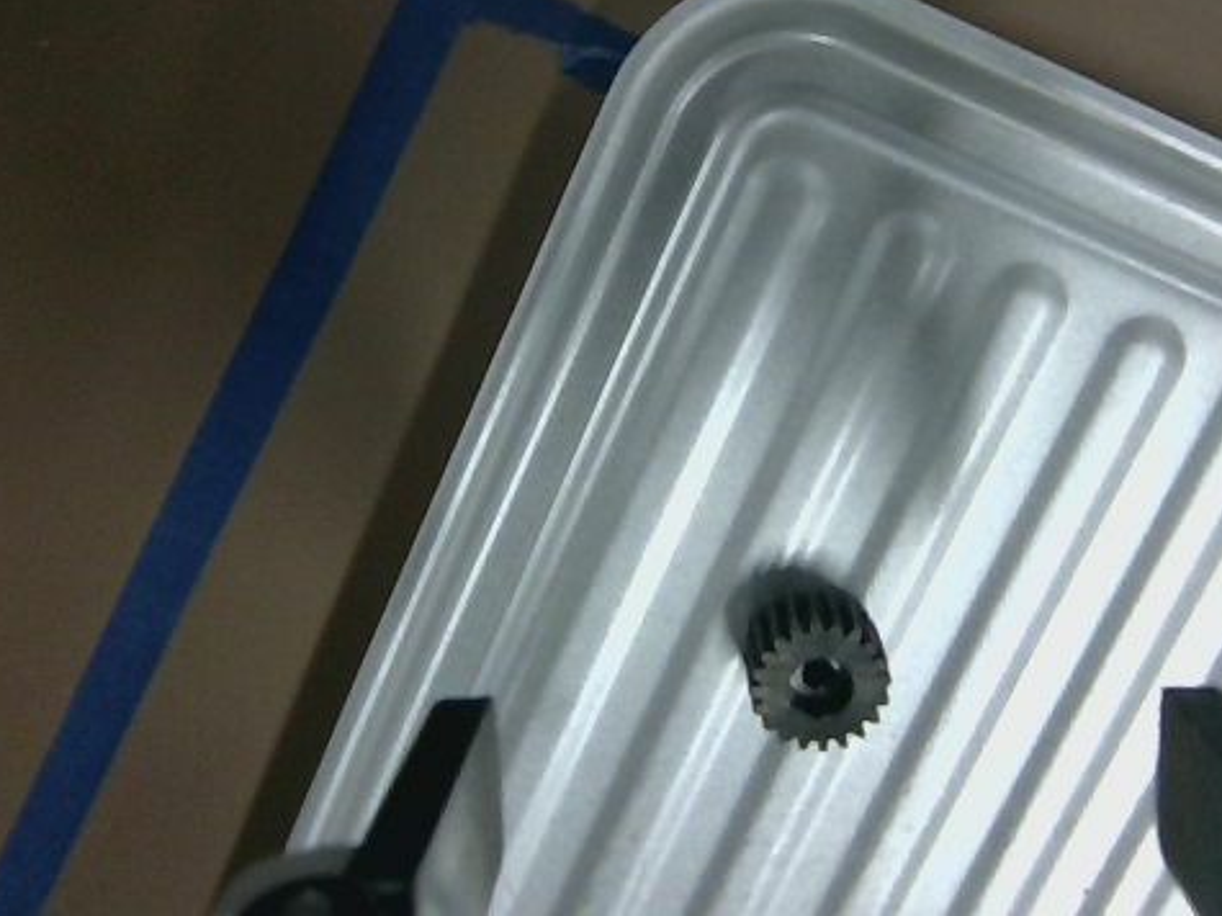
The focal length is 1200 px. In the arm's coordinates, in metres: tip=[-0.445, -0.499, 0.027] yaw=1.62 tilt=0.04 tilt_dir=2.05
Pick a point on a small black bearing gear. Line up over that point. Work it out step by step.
Small black bearing gear: at (816, 659)
Going straight down, the gripper lands at: (809, 675)
Offset right in the image ~ 0.001 m
Offset up in the image ~ 0.001 m
Image right, in the arm's axes = (cos(yaw), sin(yaw)) = (cos(1.62), sin(1.62)) = (-0.049, 0.999)
Image up, in the arm's axes = (-sin(yaw), cos(yaw)) = (-0.999, -0.049)
Move = offset right * image right + offset up * image up = 0.001 * (-0.049, 0.999) + 0.001 * (-0.999, -0.049) = (-0.001, 0.001) m
Goal = tip + move = (-0.445, -0.499) + (-0.001, 0.001) = (-0.446, -0.498) m
Length of the move = sqrt((-0.001)**2 + 0.001**2) = 0.001 m
Already lined up (within 0.02 m)? 0.001 < 0.02, so yes
